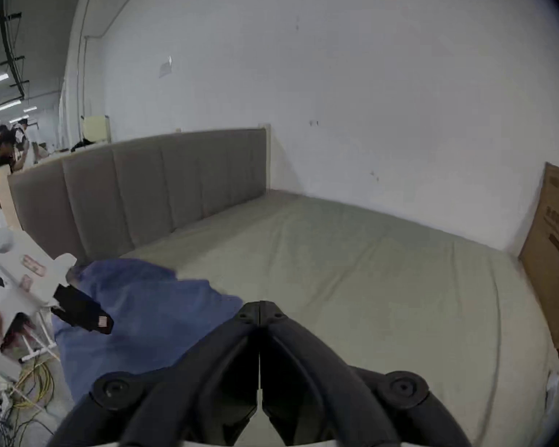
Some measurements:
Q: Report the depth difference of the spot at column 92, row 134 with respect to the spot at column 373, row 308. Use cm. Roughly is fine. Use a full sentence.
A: The difference in camera distance, the spot at column 92, row 134 minus the spot at column 373, row 308, is 177 centimeters.
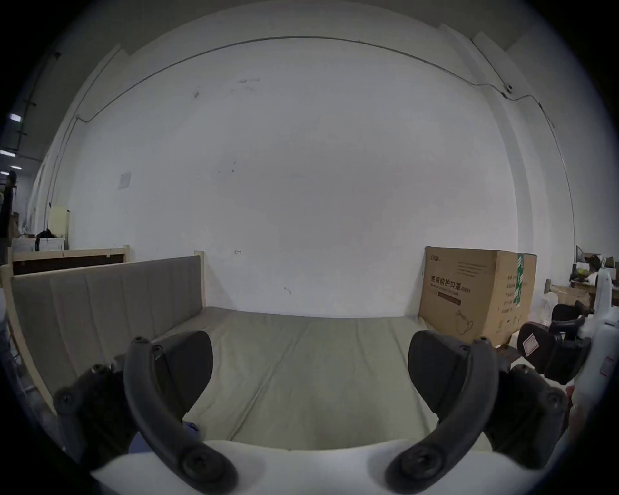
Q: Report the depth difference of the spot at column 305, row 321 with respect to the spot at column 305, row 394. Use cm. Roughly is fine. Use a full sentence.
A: The difference in camera distance, the spot at column 305, row 321 minus the spot at column 305, row 394, is 58 centimeters.
